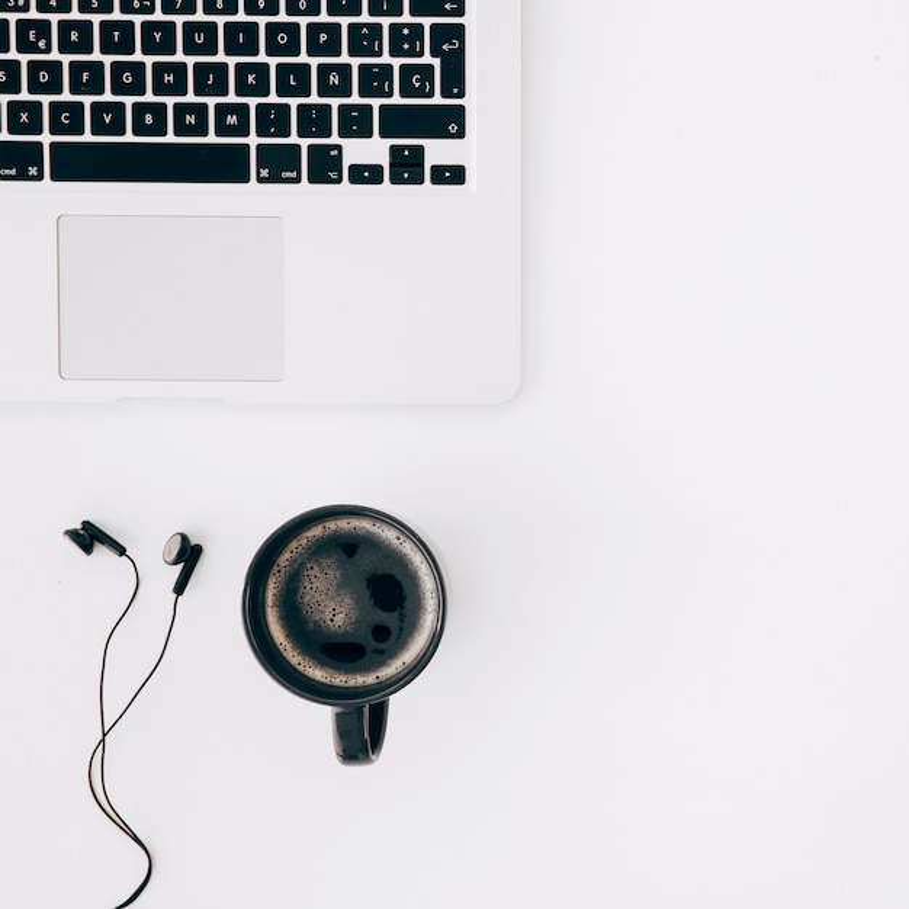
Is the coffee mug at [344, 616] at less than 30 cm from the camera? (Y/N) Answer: N
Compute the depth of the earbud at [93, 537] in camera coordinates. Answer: 56.3 cm
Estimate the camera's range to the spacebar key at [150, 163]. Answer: 53.6 cm
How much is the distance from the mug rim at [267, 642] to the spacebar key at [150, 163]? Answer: 22.3 cm
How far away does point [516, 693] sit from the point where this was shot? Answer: 58.0 cm
